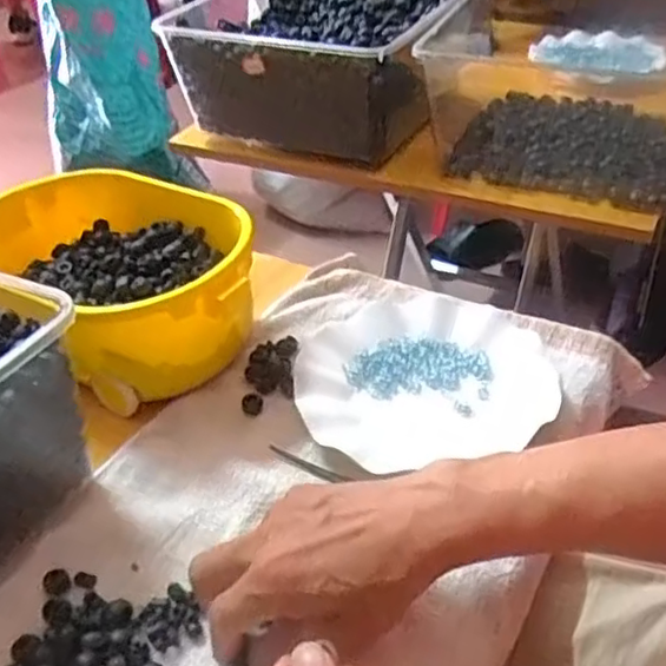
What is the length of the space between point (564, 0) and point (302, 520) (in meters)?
1.054

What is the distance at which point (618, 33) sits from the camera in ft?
3.663

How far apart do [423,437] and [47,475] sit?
0.249 meters

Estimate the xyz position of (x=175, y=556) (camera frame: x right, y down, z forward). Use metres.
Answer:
(-0.096, 0.136, 0.460)

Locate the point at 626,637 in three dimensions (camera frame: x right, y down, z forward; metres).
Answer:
(0.176, 0.182, 0.434)

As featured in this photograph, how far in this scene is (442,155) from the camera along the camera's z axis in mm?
864

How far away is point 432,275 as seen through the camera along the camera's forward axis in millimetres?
1461

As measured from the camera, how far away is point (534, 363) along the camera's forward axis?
0.573 meters

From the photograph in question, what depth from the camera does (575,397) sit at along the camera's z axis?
0.546m

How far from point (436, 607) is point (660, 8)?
1.088 metres

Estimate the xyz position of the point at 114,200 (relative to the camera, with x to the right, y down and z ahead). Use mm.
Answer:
(-187, -113, 669)

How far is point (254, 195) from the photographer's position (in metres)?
1.776

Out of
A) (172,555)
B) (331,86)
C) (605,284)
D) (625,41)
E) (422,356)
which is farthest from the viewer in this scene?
(605,284)

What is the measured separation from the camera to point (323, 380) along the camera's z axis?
562 millimetres

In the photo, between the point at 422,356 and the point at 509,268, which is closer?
the point at 422,356

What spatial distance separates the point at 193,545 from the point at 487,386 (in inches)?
9.35

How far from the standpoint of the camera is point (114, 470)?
52.3cm

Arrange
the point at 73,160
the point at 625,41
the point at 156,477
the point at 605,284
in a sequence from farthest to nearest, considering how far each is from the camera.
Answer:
the point at 73,160
the point at 605,284
the point at 625,41
the point at 156,477

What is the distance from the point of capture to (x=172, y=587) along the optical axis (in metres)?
0.439

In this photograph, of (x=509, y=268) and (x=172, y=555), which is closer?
(x=172, y=555)

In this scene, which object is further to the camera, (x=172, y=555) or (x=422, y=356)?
(x=422, y=356)

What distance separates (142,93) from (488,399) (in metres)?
1.325

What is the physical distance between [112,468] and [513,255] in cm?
99.8
